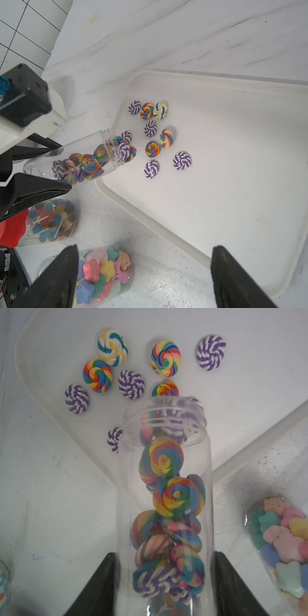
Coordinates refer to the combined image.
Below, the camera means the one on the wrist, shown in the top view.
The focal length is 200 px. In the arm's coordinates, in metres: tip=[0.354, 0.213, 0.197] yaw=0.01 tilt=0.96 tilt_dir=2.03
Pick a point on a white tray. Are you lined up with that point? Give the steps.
White tray: at (251, 182)
Going straight down, the gripper lands at: (223, 238)
Error right in the image ≈ 0.041 m
Error up in the image ≈ 0.060 m
Image right, in the arm's axes = (cos(yaw), sin(yaw)) = (cos(0.01), sin(0.01)) = (1.000, 0.010)
Image up, in the arm's axes = (-sin(yaw), cos(yaw)) = (-0.010, 1.000)
Move = error right × image right + error up × image up = 0.041 × (1.000, 0.010) + 0.060 × (-0.010, 1.000) = (0.040, 0.060) m
New position = tip + move = (0.354, 0.213) + (0.040, 0.060) = (0.394, 0.273) m
Length of the move = √(0.040² + 0.060²) = 0.072 m
Lined up (within 0.02 m)? 0.072 ≥ 0.02, so no
